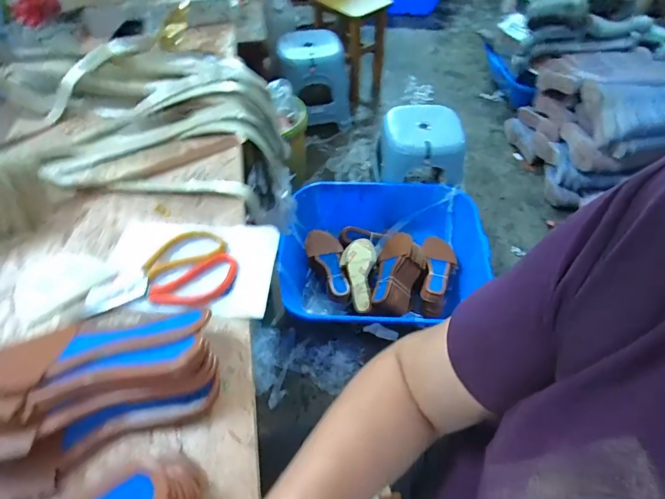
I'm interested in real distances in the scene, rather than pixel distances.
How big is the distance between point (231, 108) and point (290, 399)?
752mm

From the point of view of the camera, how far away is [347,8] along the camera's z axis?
5.786ft

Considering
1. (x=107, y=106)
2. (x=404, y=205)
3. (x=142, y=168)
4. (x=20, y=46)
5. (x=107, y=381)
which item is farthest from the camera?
(x=404, y=205)

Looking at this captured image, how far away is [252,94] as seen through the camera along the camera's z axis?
0.73m

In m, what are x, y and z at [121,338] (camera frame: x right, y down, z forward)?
(-0.207, 0.087, 0.390)

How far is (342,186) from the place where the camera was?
4.284 feet

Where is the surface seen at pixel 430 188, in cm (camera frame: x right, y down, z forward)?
(31.6, -19.7, 129.0)

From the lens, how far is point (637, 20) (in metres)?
1.47

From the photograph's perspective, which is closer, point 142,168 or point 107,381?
point 107,381

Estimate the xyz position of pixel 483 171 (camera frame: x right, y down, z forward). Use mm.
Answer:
(600, -311, 1583)

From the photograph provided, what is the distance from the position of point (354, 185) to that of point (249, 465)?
41.28 inches

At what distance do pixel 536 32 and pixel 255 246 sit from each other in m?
1.41

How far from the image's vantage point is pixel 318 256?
47.60 inches

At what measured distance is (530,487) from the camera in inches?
8.06

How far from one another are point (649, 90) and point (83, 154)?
62.45 inches

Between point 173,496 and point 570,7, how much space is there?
1.73m

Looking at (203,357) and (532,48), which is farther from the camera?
(532,48)

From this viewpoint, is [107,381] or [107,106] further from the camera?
[107,106]

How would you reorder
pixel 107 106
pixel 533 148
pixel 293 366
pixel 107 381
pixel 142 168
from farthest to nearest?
pixel 533 148 → pixel 293 366 → pixel 107 106 → pixel 142 168 → pixel 107 381

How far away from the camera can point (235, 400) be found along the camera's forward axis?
390mm

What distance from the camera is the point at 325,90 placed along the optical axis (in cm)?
161.4

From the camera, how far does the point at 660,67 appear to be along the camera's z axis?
1397mm

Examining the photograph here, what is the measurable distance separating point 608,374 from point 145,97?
2.616ft
